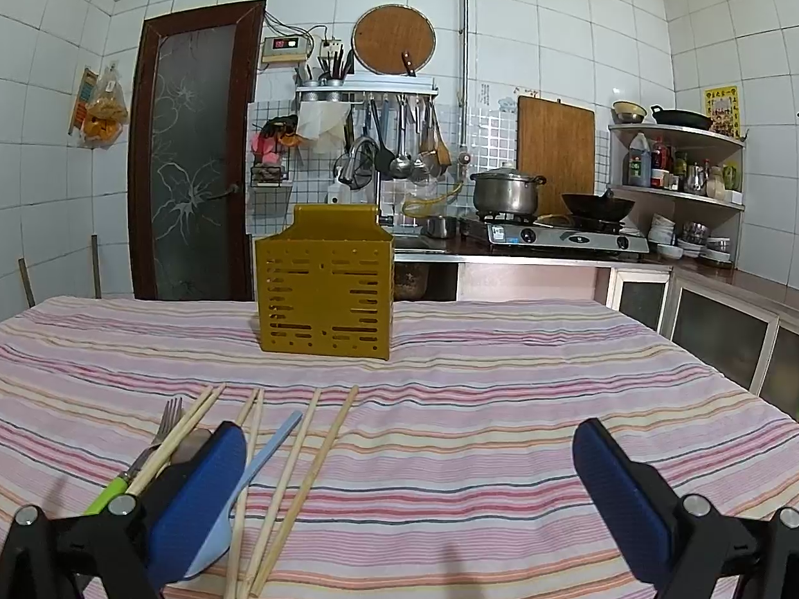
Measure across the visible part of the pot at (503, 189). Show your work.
True size: about 22.9 cm
Edges: (474, 190), (537, 192)
Size in pixels = sqrt((537 - 474)^2 + (192 - 190)^2) = 63 px
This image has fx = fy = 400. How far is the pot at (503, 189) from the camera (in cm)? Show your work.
Distance from the camera = focal length * true size / size in pixels = 400 * 22.9 / 63 = 145.4 cm
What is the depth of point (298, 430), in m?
0.284
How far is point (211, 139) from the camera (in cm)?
150.6
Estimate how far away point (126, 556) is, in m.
0.046
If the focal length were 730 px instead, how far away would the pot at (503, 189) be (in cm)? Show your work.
Distance from the camera = focal length * true size / size in pixels = 730 * 22.9 / 63 = 265.3 cm
